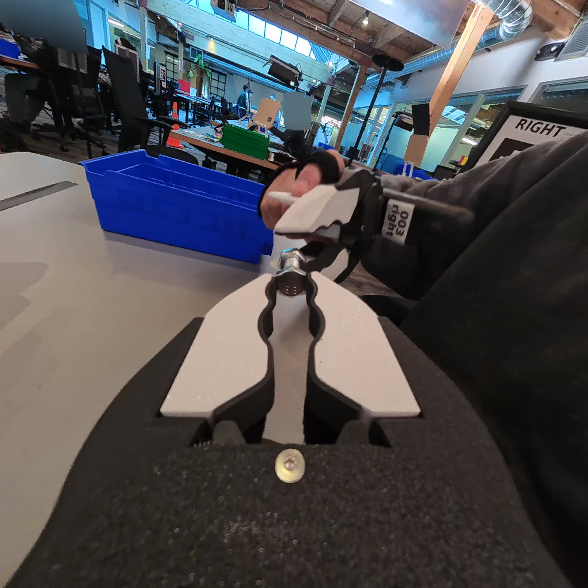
Can you tell if the spot at column 498, row 540 is closer to the camera than the spot at column 390, row 220? Reply YES or NO.

YES.

What distance is the spot at column 4, row 150 from the camera at?

~2.272 m.

The spot at column 101, row 503 vs the spot at column 463, row 193, which is nearer the lens?

The spot at column 101, row 503.

